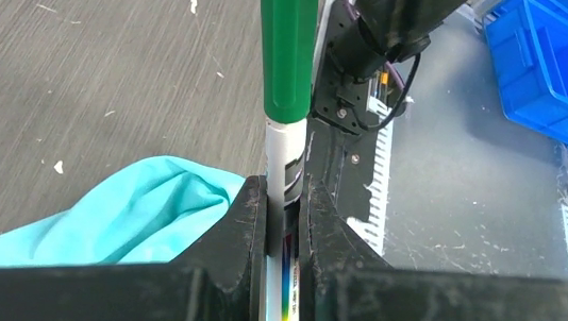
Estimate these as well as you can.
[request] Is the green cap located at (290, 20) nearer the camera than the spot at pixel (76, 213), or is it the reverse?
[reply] the green cap located at (290, 20)
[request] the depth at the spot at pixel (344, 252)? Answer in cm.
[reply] 8.6 cm
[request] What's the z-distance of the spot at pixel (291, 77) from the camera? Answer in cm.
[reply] 9.5 cm
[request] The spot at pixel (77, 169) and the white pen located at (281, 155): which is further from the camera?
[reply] the spot at pixel (77, 169)
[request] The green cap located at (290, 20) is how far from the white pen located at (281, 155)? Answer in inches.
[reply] 1.4 in
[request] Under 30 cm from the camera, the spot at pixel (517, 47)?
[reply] no
